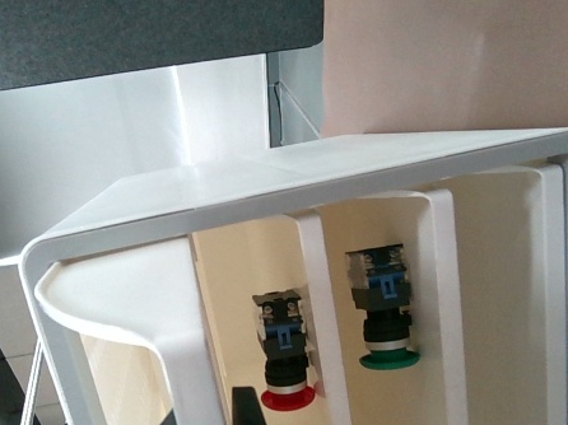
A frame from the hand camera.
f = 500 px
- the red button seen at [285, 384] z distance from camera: 33.1 cm.
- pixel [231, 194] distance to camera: 24.3 cm.
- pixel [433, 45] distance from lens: 41.9 cm.
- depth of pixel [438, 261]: 26.2 cm.
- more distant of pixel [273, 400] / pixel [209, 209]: Pixel [273, 400].
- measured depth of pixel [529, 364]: 31.4 cm.
